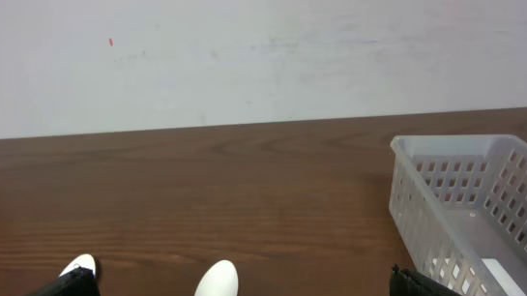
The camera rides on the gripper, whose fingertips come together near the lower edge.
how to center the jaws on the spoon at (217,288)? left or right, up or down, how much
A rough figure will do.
Needs 2 centimetres left and 15 centimetres down to point at the spoon at (217,288).
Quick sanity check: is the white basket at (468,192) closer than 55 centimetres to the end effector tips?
yes
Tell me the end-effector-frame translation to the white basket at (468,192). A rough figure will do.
The TCP reaches the white basket at (468,192) after a tool-frame translation of 26 centimetres right, 10 centimetres down and 24 centimetres forward.
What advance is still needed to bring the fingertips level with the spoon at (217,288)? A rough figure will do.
14 centimetres more.
